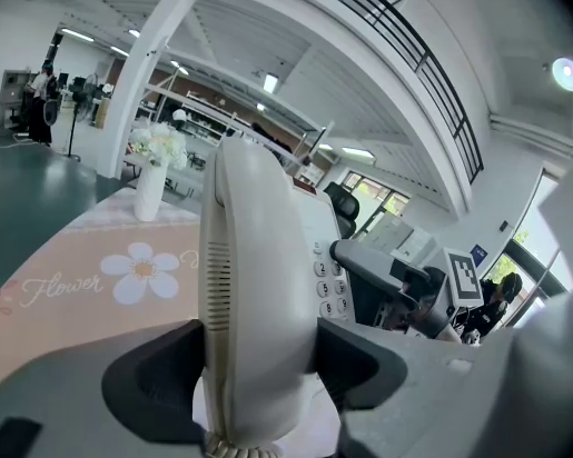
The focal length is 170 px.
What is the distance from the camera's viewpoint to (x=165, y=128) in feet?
1.037

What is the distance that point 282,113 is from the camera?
1908 millimetres

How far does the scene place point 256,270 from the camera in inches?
3.00

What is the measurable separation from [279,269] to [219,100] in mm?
6705

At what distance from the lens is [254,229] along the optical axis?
0.266 ft

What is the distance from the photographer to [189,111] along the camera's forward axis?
473.0 cm

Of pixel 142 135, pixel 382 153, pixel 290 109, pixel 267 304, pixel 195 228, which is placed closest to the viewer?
pixel 267 304

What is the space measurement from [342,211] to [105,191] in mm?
2252

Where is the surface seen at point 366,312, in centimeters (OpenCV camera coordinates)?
(9.7, 9.7, 18.0)

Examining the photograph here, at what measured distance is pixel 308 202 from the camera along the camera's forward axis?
186mm

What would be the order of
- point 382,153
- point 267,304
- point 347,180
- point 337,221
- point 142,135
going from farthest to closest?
point 347,180 → point 382,153 → point 337,221 → point 142,135 → point 267,304

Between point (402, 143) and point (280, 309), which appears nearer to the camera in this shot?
point (280, 309)

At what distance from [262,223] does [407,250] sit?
3683 millimetres

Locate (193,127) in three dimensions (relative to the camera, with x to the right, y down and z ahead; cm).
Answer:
(-324.8, -376.4, 495.5)

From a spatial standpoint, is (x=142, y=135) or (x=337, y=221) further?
(x=337, y=221)

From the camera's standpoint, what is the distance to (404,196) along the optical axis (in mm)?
3899

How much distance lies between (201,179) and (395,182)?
4.484 meters

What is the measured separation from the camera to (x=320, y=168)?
569.3 centimetres

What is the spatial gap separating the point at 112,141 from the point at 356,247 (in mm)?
2275

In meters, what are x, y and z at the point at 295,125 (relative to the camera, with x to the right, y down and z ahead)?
(0.151, -1.382, 2.055)

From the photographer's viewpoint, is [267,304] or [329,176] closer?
[267,304]

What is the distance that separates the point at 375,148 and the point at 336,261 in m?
4.315

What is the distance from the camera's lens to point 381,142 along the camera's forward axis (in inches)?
111.09
